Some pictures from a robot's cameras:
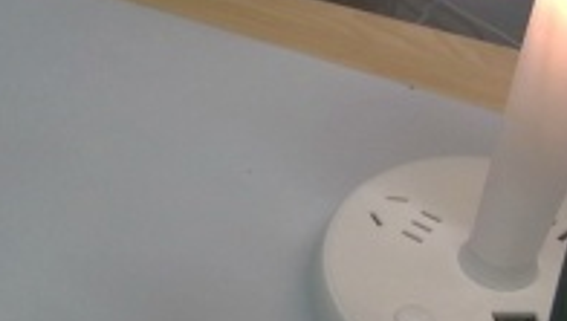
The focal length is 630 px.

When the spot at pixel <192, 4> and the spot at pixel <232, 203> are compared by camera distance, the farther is the spot at pixel <192, 4>.
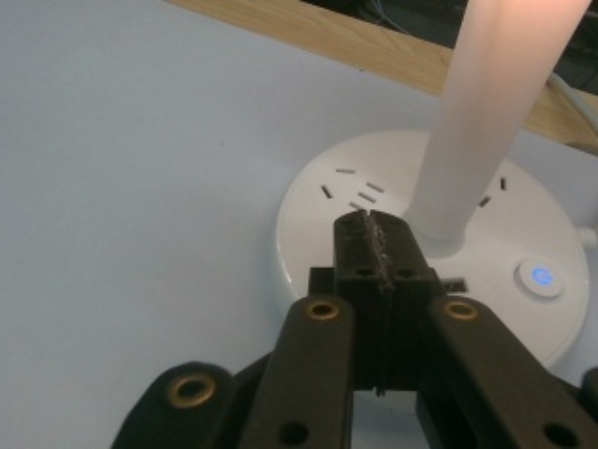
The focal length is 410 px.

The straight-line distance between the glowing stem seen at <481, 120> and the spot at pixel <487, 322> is 0.054 metres.
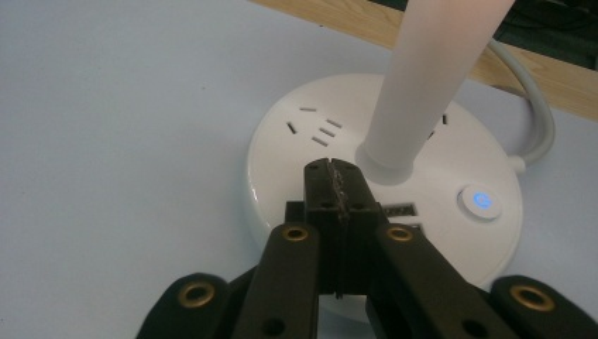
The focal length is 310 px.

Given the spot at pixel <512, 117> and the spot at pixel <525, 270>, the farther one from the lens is the spot at pixel <512, 117>.
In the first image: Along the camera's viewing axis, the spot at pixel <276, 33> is 0.442 metres out.
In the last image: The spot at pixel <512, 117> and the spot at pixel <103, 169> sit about 0.242 metres from each other.
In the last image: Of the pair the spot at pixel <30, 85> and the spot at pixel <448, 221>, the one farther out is the spot at pixel <30, 85>.
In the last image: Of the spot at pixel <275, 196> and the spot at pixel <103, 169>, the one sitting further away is the spot at pixel <103, 169>.
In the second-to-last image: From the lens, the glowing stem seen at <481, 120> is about 0.098 metres away.
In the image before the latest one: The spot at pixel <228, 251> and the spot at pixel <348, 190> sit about 0.059 metres from each other.
